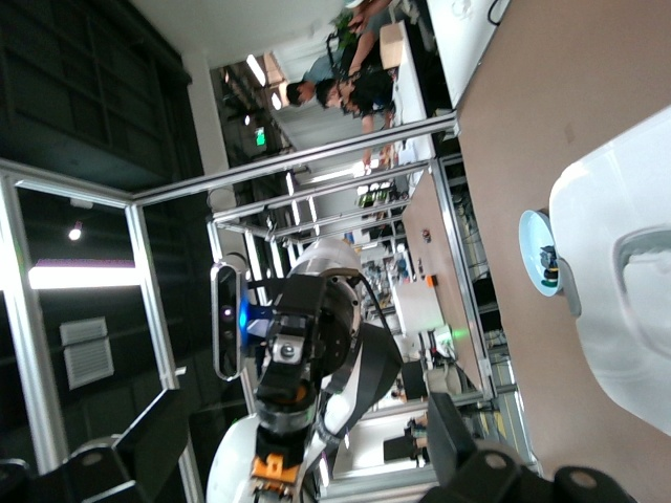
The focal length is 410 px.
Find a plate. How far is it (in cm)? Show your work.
Position in the image: (535, 224)
Edge pixels: (531, 211), (546, 295)
Apparent size = sqrt((546 - 531)^2 + (295 - 211)^2) = 85 px
Real size: about 18.1 cm
Depth = focal length * real size / apparent size = 410 * 18.1 / 85 = 87.3 cm
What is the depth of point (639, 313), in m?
0.32
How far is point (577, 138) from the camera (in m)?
0.64
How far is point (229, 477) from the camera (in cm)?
54.5
